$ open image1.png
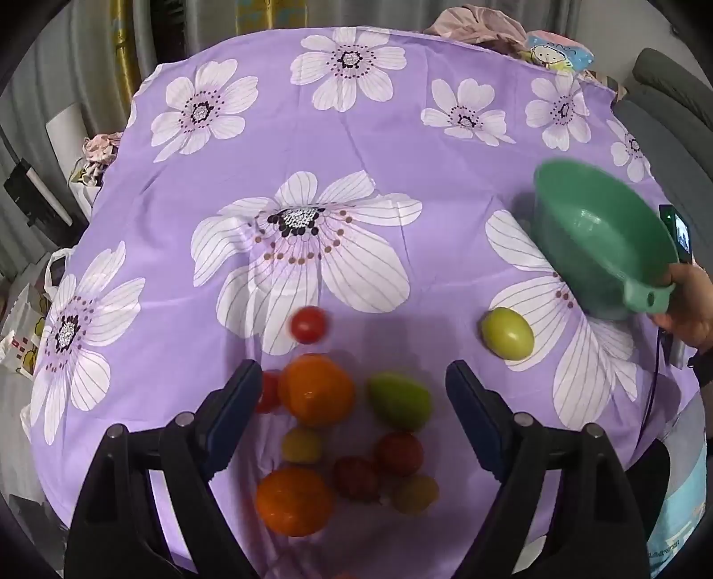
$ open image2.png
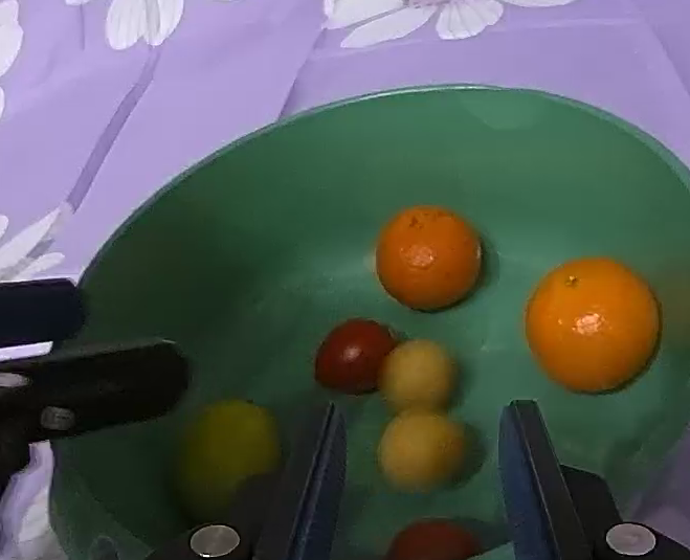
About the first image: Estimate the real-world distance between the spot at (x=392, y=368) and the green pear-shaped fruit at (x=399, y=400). Approximately 1.6 inches.
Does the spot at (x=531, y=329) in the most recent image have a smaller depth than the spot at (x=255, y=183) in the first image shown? Yes.
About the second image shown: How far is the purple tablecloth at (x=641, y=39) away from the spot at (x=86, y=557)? Approximately 17.1 inches.
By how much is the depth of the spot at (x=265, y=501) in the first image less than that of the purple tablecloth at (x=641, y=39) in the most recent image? 11.2 inches.
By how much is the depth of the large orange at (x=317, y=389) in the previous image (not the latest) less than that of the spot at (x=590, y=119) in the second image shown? 2.7 inches.
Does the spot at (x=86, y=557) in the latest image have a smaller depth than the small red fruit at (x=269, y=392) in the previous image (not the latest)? Yes.
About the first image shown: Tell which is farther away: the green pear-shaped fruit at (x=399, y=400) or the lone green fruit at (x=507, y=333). The lone green fruit.
